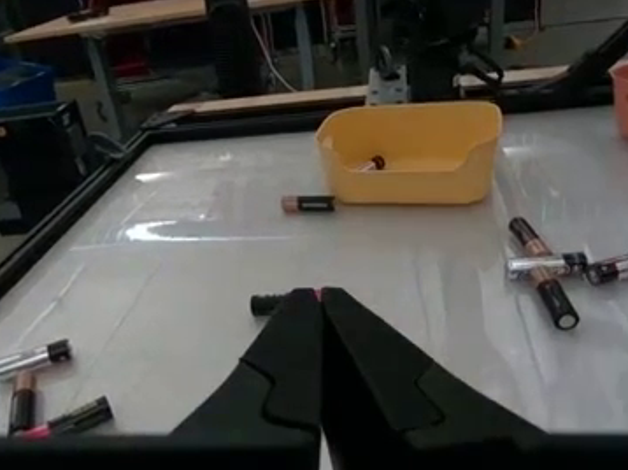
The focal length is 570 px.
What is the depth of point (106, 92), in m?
3.454
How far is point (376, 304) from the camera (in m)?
0.379
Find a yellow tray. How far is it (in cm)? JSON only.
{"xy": [435, 139], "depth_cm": 54.0}
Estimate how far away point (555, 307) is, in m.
0.332
